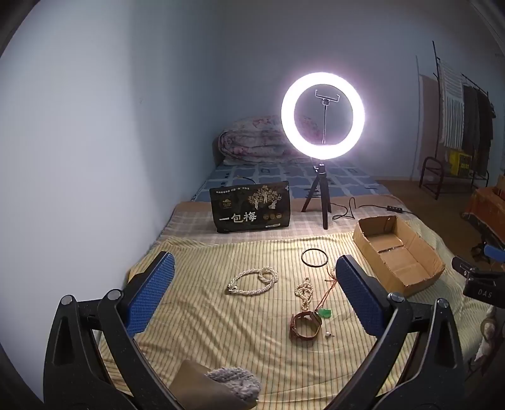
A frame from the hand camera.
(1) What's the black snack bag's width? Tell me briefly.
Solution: Maybe 14.2 cm.
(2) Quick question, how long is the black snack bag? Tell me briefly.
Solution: Somewhere around 23.8 cm.
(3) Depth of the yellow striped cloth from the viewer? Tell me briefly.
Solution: Maybe 30.9 cm.
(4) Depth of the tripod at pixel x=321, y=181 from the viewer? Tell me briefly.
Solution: Roughly 58.7 cm.
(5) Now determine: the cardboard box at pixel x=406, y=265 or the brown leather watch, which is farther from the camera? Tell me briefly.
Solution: The cardboard box, it's more distant.
